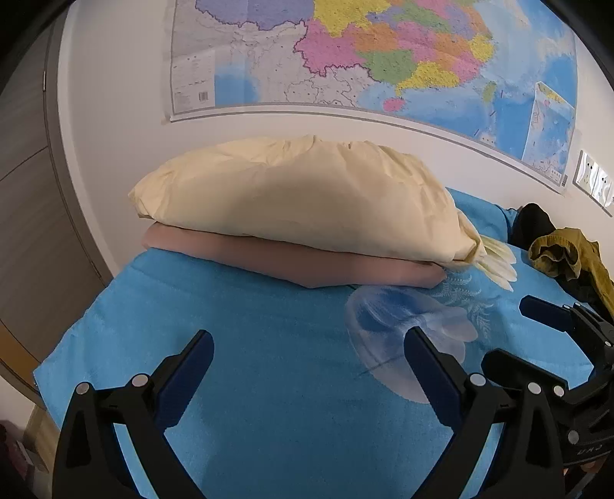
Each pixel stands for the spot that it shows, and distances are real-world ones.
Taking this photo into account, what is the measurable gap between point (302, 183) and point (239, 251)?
9.5 centimetres

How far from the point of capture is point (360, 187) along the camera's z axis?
0.711 ft

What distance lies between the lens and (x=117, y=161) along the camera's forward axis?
513mm

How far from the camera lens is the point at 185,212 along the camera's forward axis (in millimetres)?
249

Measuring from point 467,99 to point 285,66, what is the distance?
0.321 meters

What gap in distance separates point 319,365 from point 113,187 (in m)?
0.889

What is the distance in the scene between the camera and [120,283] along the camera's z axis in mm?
217

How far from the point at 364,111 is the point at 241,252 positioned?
1.025ft

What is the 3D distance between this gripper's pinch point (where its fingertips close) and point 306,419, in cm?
7.5

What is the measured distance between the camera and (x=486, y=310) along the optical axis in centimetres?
20.7

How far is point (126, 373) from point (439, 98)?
543 millimetres

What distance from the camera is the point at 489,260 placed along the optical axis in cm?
28.0

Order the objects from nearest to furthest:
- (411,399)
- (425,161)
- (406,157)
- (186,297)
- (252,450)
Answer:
(252,450), (411,399), (186,297), (406,157), (425,161)

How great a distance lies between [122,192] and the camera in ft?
1.973

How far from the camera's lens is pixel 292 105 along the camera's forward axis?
1.169 feet

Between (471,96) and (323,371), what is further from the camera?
(471,96)

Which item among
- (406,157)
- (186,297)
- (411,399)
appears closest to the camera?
(411,399)

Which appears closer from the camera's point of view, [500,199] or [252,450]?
[252,450]

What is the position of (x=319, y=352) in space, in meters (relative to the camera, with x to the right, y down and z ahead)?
(0.010, 0.073, 0.181)

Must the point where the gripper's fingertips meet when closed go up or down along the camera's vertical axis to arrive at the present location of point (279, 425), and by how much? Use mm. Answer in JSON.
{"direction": "down", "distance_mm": 78}

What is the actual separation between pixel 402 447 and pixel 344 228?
19.2 centimetres

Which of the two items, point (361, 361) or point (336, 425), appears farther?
point (361, 361)

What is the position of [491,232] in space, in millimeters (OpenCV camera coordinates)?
(355, -58, 349)

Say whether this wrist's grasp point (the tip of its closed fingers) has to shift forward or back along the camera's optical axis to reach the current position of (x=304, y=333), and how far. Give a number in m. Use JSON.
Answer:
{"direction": "forward", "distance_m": 0.065}

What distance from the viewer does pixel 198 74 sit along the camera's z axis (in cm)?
33.3

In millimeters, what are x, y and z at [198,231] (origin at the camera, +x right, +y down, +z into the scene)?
(-127, -37, 253)

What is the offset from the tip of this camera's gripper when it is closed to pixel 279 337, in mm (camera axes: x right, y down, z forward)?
(-23, 28, 61)
